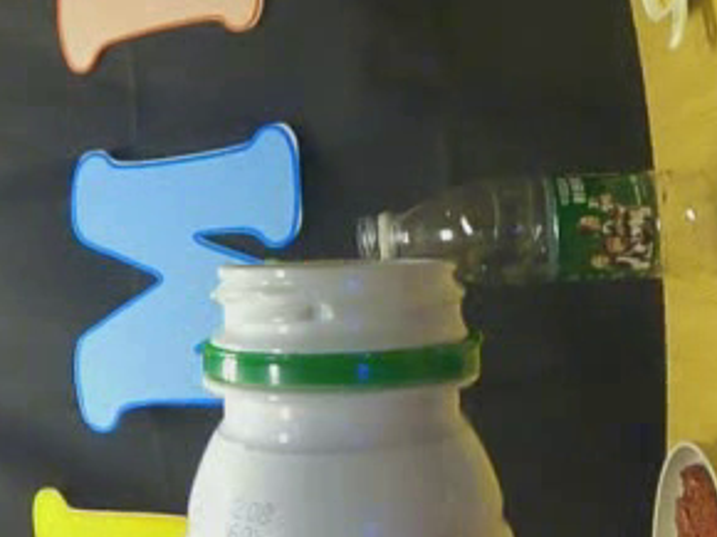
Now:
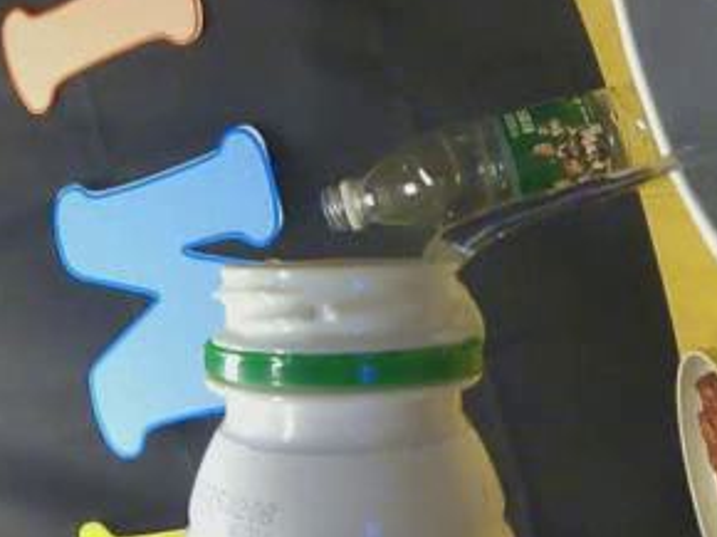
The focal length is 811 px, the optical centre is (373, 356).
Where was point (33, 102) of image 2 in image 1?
[76, 60]
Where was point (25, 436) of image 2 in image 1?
[1, 391]
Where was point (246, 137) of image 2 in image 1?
[280, 135]
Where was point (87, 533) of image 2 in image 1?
[43, 498]
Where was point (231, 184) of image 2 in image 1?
[256, 179]
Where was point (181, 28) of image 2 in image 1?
[239, 15]
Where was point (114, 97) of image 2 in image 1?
[157, 71]
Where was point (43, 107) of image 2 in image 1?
[84, 67]
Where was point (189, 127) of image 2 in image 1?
[226, 114]
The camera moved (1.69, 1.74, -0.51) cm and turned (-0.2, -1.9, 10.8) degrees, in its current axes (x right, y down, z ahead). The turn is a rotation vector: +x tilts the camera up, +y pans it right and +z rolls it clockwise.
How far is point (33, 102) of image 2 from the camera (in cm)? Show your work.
In image 1: (76, 60)
Lens distortion: too large to triangulate
Depth by eye ≈ 73.5 cm
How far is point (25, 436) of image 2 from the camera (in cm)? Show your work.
In image 1: (1, 391)
Lens distortion: too large to triangulate
Depth by eye ≈ 80.3 cm
